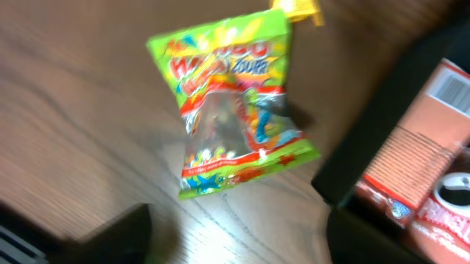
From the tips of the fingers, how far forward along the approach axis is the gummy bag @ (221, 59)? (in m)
0.178 m

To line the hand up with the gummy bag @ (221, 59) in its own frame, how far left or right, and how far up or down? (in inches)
Left 0.6 in, then up 1.3 in

